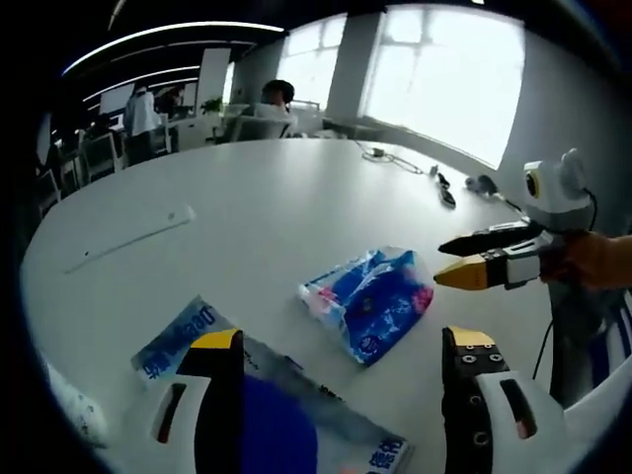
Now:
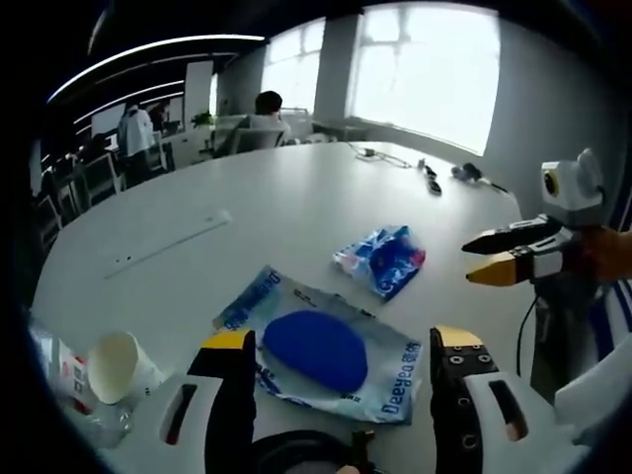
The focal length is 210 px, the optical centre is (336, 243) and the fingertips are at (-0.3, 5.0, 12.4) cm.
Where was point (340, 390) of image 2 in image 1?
out of view
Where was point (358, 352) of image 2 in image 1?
[306, 447]
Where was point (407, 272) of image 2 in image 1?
[404, 318]
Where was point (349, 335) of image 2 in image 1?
[295, 421]
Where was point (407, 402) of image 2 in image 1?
out of view
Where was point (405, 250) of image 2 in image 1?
[406, 286]
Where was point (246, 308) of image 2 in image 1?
[167, 352]
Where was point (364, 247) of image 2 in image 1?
[349, 276]
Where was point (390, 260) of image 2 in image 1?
[383, 300]
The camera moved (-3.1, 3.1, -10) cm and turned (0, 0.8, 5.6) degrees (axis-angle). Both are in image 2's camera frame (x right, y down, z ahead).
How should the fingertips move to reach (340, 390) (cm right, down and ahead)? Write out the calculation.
Same point in image 1: out of view, so can't triangulate
Depth by eye: about 15.9 cm
Right of the camera: about 0.4 cm
Down from the camera: about 13.6 cm
Offset = (right, down, depth) - fingertips = (0.4, 13.6, 15.9) - (-0.3, 5.0, 12.4) = (0.7, 8.6, 3.5) cm
Is that point where the fingertips would close? no
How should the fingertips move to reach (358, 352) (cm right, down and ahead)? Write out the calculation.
Same point in image 1: (306, 447)
Lens distortion: too large to triangulate
Depth by eye: about 19.2 cm
Right of the camera: about 2.3 cm
Down from the camera: about 11.0 cm
Offset = (right, down, depth) - fingertips = (2.3, 11.0, 19.2) - (-0.3, 5.0, 12.4) = (2.6, 6.0, 6.8) cm
Is that point where the fingertips would close? no
